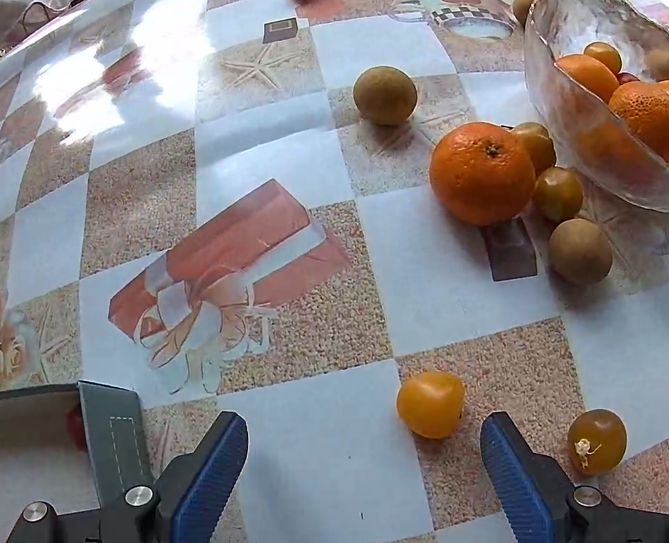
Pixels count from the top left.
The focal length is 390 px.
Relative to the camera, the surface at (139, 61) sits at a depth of 20.9 cm.
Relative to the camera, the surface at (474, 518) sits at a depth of 10.8 cm.
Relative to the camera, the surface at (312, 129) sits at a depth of 16.8 cm.
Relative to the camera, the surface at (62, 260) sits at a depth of 16.3 cm.
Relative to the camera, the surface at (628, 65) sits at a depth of 15.4 cm.
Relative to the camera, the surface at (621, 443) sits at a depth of 9.3 cm.
